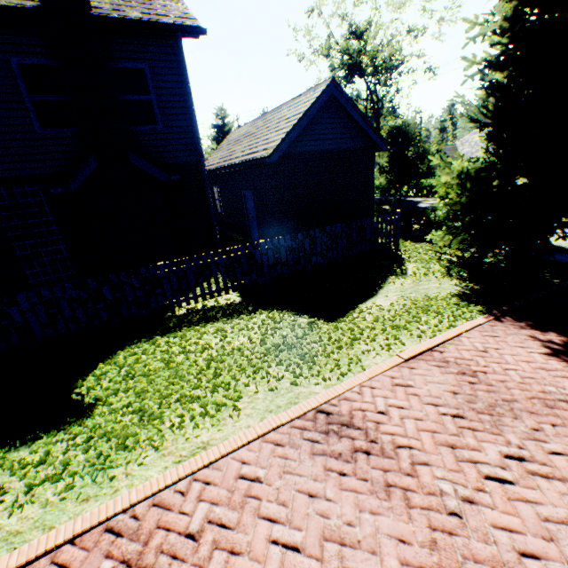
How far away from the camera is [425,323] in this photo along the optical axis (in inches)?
251

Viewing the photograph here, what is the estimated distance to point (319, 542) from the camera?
2.60m

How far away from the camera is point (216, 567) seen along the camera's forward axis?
2.48 metres

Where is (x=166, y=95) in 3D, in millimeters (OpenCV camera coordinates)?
(-3458, -5546, 8352)

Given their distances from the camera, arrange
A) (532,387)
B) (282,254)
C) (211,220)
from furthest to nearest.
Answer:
1. (211,220)
2. (282,254)
3. (532,387)

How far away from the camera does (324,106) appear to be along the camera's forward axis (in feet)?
35.3

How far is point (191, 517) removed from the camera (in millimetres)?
2869

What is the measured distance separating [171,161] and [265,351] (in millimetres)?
6941

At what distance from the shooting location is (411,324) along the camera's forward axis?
6.30 metres

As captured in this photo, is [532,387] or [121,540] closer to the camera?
[121,540]

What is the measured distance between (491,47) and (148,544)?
12012 millimetres

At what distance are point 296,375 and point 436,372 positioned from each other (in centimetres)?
232

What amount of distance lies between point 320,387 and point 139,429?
106 inches

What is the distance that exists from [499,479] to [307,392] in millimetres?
2414

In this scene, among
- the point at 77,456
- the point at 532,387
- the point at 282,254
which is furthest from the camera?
the point at 282,254

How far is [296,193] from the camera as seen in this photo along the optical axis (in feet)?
36.8

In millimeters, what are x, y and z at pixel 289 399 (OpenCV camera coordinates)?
(88, 1757, 4309)

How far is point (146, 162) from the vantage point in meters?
7.91

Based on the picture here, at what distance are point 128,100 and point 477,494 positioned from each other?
11.3 metres

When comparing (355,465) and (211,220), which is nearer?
(355,465)

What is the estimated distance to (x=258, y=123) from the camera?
1446 cm

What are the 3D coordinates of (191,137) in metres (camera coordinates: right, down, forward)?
(-2.92, -4.63, 8.95)
